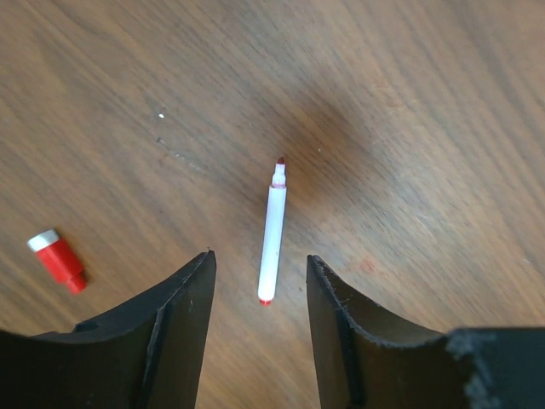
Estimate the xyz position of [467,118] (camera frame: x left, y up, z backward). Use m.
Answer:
(-0.093, 0.044, -0.161)

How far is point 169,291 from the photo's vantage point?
9.8 cm

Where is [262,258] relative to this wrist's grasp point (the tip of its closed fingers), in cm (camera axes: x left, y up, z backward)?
(0.1, -0.5, -4.1)

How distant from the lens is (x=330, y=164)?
17.5cm

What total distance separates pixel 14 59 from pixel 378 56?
7.43 inches

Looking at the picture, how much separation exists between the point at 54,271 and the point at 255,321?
125 mm

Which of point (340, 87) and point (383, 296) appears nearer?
point (340, 87)

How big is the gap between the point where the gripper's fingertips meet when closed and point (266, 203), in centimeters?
4.5

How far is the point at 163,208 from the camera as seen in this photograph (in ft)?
0.629

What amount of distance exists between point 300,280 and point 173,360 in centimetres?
11.9

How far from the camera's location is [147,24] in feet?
0.535

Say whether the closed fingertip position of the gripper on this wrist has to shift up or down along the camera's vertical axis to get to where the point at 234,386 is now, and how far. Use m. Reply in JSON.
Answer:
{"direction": "down", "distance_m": 0.099}

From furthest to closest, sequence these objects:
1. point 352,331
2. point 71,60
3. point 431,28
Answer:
point 71,60, point 431,28, point 352,331

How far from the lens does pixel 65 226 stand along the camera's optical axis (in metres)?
0.202

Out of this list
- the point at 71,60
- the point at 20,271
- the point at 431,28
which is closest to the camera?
the point at 431,28

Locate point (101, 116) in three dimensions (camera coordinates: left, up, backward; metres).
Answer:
(0.096, 0.049, -0.179)

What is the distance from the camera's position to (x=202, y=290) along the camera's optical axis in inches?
4.62

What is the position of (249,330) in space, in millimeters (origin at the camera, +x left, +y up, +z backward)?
(18, -78, -211)

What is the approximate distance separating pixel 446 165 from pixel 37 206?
0.774 feet

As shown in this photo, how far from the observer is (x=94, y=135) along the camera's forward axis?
0.183 m

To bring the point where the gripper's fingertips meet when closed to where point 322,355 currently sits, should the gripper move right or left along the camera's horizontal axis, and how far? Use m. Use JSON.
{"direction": "right", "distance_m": 0.021}

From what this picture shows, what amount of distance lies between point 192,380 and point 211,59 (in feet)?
0.467

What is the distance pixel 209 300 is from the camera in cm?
13.1

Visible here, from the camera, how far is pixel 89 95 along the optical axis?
0.177 metres

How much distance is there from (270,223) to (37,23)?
158mm

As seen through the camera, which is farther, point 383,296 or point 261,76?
point 383,296

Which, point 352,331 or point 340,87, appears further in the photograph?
point 340,87
